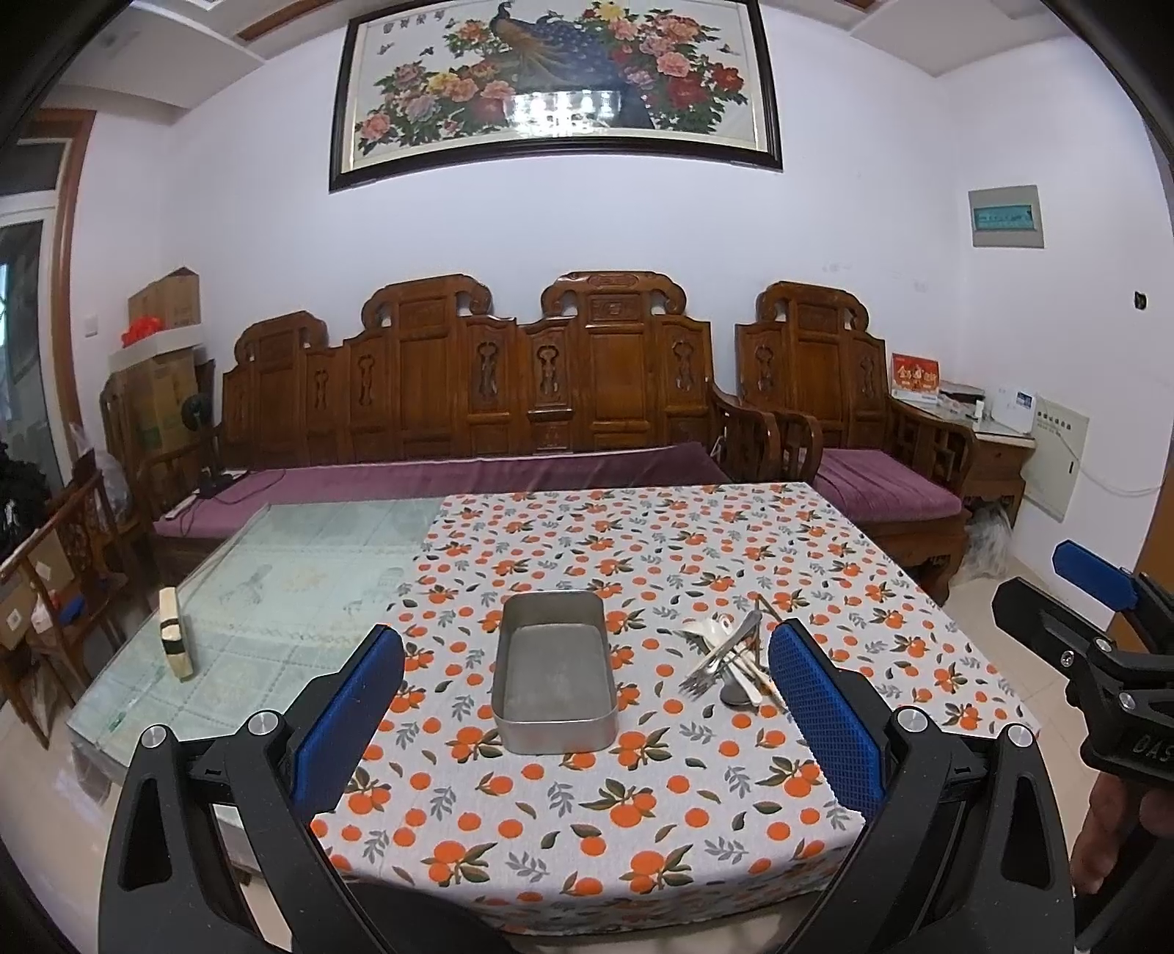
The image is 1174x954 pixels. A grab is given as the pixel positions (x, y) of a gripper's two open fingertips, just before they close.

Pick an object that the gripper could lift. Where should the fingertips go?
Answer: [[696, 662], [765, 666]]

